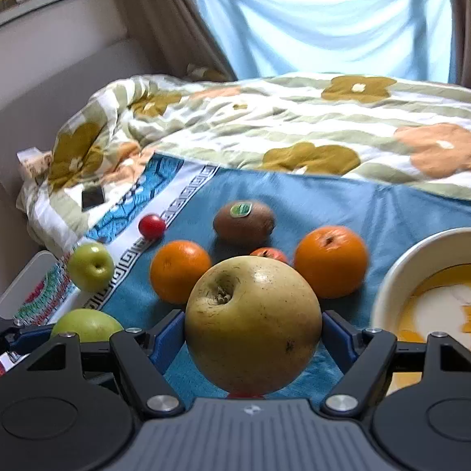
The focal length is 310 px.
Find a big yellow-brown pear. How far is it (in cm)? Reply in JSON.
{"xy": [253, 325], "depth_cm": 11.0}
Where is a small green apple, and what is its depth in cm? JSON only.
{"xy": [90, 266], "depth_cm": 29.1}
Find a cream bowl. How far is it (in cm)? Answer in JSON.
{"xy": [430, 249], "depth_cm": 22.2}
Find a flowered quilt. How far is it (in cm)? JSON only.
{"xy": [329, 123], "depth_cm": 85.3}
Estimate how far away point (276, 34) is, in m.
1.33
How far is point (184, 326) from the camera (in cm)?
12.4
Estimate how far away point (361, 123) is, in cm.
81.1
